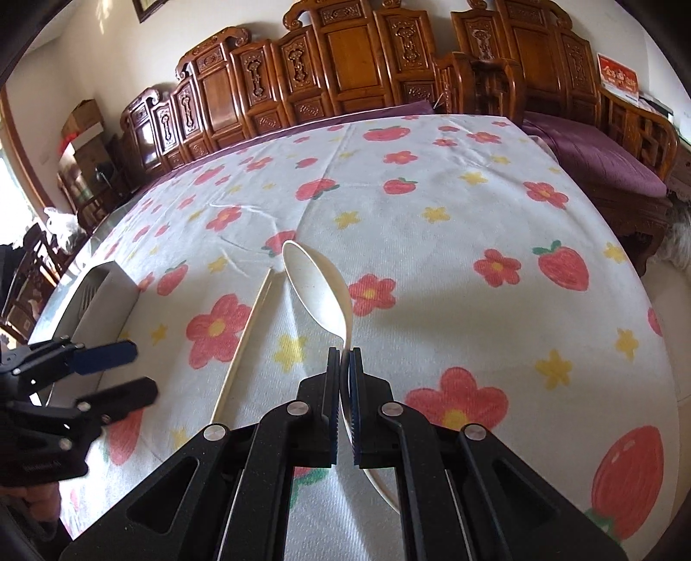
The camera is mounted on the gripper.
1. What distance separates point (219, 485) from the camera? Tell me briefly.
Roughly 5.1 centimeters.
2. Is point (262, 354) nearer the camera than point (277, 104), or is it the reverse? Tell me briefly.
point (262, 354)
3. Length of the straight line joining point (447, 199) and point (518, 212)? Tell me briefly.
About 7.1 centimeters.
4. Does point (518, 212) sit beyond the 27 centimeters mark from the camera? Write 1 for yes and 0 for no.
0
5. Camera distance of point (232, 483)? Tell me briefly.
5.9 centimeters, roughly.
